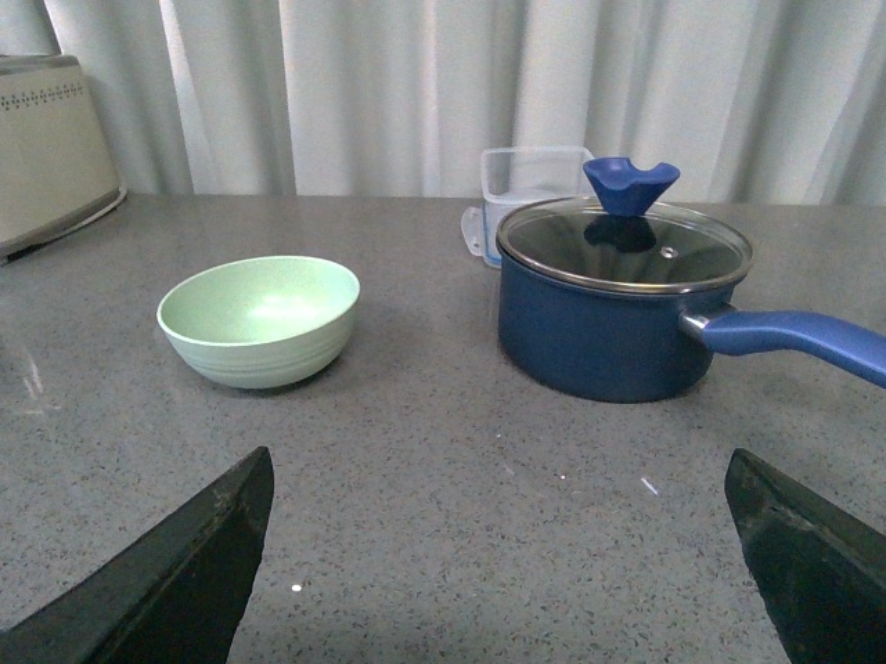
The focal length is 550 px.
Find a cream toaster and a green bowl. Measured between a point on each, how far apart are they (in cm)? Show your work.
Cream toaster: pixel (60, 180), depth ≈ 61.2 cm
Green bowl: pixel (256, 324), depth ≈ 42.2 cm
Difference in the image plane ≈ 33.2 cm
Depth difference = 61.2 - 42.2 = 19.0 cm
Distance = sqrt(difference in the image plane^2 + depth difference^2) = sqrt(33.2^2 + 19.0^2) = 38.3 cm
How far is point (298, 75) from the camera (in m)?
0.688
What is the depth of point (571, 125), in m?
0.697
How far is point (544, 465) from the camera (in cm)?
31.2
